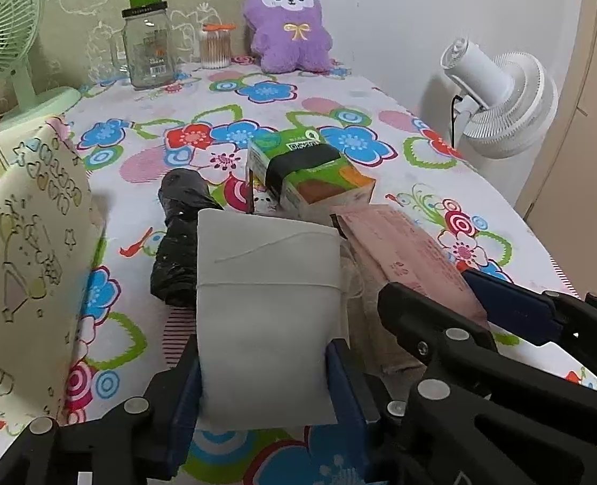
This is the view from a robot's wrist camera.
Query: is the white soft pack at pixel column 267, row 303 further away than 20 centimetres from cam
(yes/no)
Result: No.
Query: Of the white fan at pixel column 501, row 105 and the cotton-swab jar at pixel column 216, row 47, which lies nearer to the camera? Reply in plain English.
Result: The cotton-swab jar is closest.
Query: What's the spatial distance between the cotton-swab jar at pixel column 216, row 47 and pixel column 534, row 168 (cm)? Reply in plain English.
Result: Looks like 116 centimetres.
